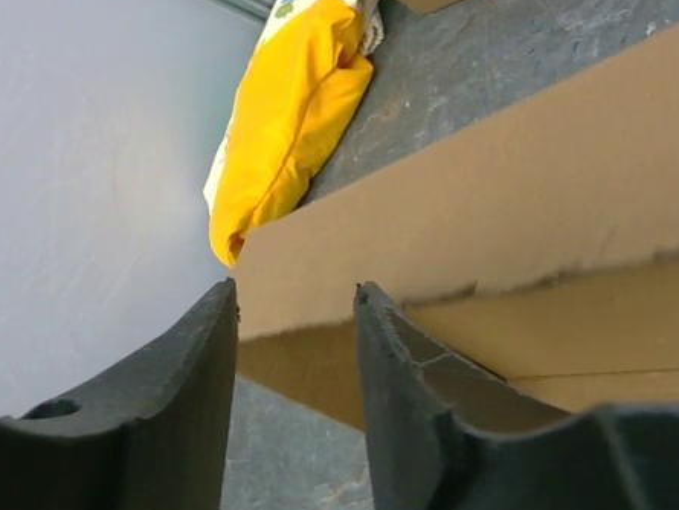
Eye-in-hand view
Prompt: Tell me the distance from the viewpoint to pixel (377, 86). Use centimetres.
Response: Approx. 53.9 cm

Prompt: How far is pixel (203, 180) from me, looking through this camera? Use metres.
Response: Approx. 0.775 m

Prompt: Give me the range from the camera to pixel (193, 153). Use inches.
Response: Approx. 30.3 in

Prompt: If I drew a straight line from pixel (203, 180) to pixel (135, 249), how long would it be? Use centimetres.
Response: Approx. 13.2 cm

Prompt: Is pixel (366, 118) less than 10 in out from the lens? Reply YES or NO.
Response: NO

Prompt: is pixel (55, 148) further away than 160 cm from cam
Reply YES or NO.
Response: NO

